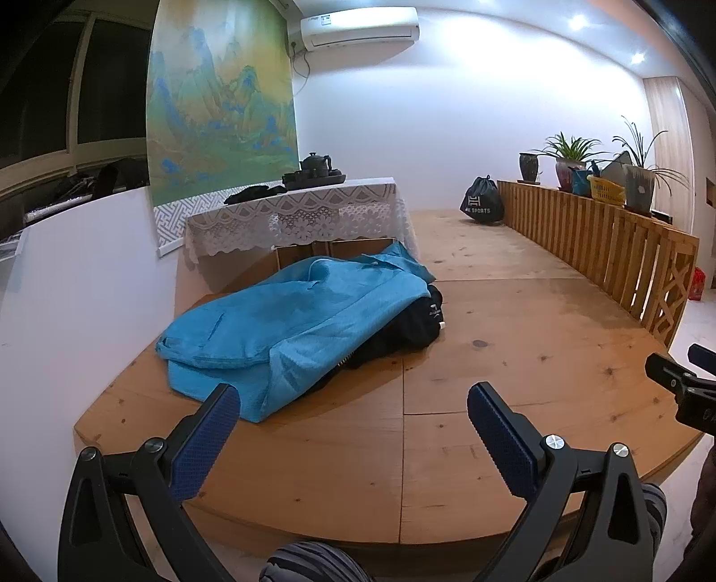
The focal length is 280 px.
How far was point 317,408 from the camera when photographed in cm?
40.1

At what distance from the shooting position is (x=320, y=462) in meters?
0.312

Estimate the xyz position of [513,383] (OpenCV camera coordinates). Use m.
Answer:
(0.266, 0.137, 0.385)

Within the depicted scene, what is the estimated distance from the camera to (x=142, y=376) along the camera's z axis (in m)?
0.483

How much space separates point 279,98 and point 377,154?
796 millimetres

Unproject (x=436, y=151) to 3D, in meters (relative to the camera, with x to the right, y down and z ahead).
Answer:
(0.600, -1.058, 1.700)

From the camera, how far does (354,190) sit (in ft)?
2.246

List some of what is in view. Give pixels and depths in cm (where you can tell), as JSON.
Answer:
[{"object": "crumpled blue garment", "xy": [290, 323], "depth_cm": 49.5}, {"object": "lace cloth", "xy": [295, 214]}, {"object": "black garment", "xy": [412, 327], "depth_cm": 48.1}, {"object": "wooden platform", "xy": [514, 358], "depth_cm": 43.7}, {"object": "wooden railing", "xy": [596, 241]}]

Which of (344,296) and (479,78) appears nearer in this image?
(344,296)

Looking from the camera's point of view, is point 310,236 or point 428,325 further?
point 310,236

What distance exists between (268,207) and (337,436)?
0.632 metres

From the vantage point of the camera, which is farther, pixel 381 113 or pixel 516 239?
pixel 381 113

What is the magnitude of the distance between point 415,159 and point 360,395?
181.6cm

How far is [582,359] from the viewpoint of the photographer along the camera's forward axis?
1.264 feet

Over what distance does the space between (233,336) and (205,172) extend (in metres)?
0.696

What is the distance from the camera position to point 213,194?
0.915m

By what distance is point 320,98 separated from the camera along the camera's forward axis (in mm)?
1628

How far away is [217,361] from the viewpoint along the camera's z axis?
1.600ft
